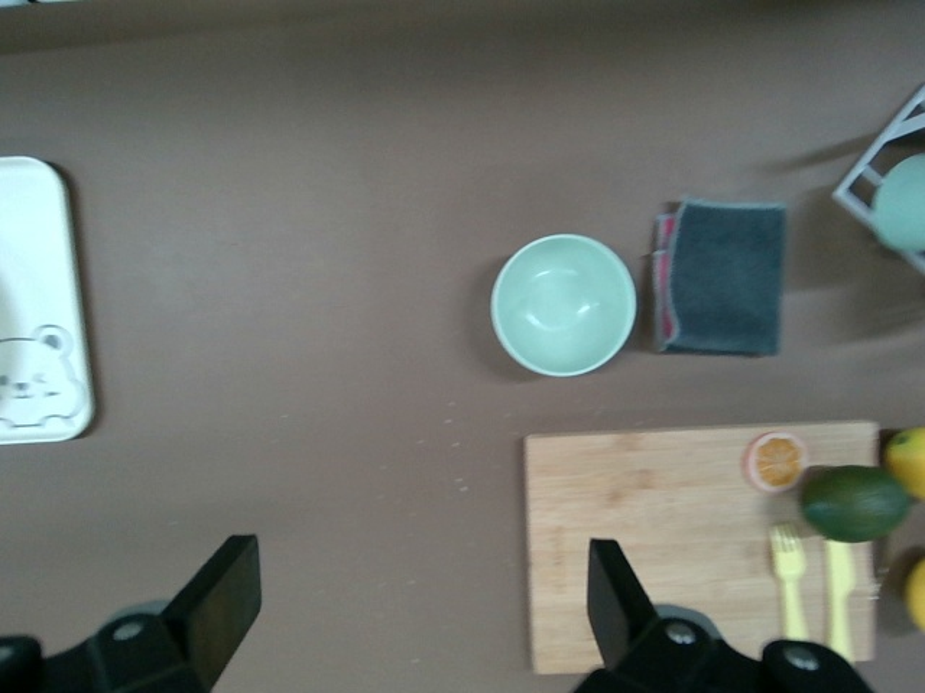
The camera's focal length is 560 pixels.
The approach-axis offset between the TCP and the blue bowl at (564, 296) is 35.4 centimeters.
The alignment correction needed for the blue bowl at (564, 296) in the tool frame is 10.3 centimeters right and 6.7 centimeters up.
